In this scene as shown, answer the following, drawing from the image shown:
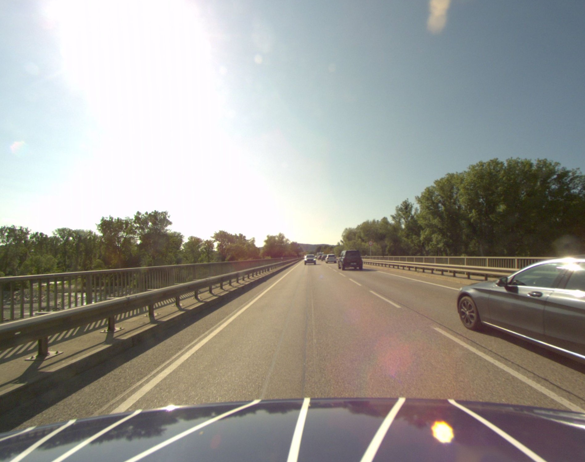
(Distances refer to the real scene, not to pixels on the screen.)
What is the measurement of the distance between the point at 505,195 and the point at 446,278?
78.2m

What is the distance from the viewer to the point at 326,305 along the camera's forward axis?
8643 mm

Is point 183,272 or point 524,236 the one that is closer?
point 183,272

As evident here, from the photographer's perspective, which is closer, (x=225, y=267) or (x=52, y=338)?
(x=52, y=338)

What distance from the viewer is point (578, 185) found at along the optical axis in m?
72.4

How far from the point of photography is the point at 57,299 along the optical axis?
219 inches

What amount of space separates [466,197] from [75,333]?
87867 millimetres

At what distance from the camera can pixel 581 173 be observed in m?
74.0

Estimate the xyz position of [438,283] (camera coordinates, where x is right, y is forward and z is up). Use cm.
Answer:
(720, 1321, -258)

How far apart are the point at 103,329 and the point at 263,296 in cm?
693

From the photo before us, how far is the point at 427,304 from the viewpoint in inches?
322

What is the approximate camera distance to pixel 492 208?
77.4 metres

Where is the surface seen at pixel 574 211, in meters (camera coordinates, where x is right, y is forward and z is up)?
(71.46, 67.96, 4.69)

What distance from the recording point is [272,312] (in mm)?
8102

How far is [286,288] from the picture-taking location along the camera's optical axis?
1395 centimetres

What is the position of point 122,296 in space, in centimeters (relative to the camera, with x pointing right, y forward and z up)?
(-438, 739, -173)

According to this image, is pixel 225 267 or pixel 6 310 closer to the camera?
pixel 6 310

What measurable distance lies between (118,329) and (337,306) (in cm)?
570

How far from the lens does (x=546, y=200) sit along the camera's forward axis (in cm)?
7038

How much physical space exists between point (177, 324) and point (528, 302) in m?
6.72

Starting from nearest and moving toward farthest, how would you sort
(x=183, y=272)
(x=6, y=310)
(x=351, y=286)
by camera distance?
(x=6, y=310)
(x=183, y=272)
(x=351, y=286)

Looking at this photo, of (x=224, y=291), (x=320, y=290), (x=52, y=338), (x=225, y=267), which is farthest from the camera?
(x=225, y=267)

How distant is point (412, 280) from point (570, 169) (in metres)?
90.5
